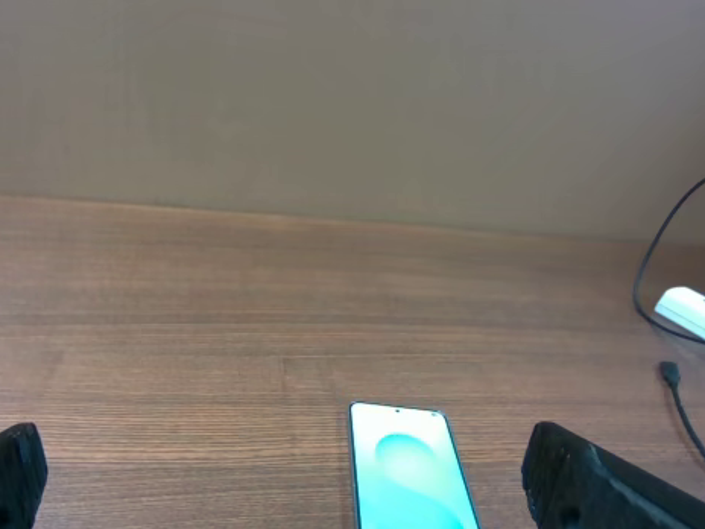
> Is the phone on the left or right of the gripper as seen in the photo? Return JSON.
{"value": "right"}
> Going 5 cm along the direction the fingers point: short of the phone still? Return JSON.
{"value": true}
